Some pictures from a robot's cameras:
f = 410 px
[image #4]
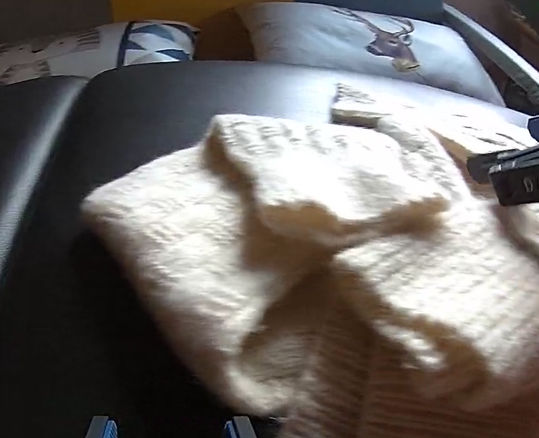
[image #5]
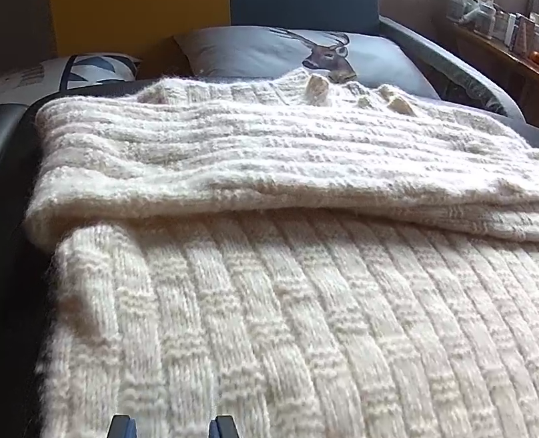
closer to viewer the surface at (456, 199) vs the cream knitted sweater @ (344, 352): the cream knitted sweater @ (344, 352)
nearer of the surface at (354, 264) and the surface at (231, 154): the surface at (354, 264)
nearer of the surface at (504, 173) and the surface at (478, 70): the surface at (504, 173)
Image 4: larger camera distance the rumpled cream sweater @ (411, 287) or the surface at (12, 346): the surface at (12, 346)
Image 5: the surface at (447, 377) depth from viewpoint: 14.7 cm
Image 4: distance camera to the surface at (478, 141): 28.9 cm
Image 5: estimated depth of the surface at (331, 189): 20.8 cm
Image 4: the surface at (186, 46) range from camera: 71.8 cm
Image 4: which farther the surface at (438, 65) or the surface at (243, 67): the surface at (438, 65)
